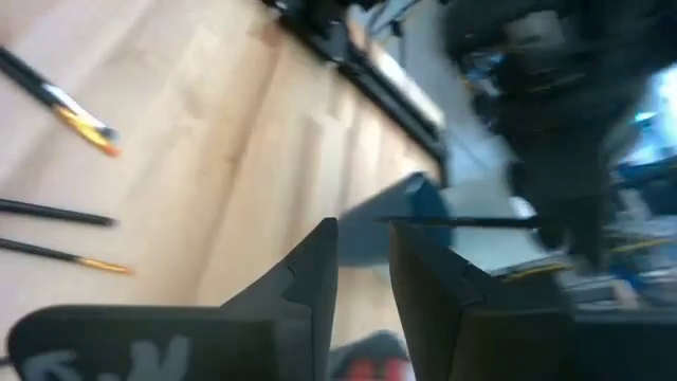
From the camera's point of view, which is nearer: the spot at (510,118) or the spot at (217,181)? spot at (510,118)
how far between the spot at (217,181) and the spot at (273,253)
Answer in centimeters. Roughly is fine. 9
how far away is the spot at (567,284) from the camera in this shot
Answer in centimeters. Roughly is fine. 224
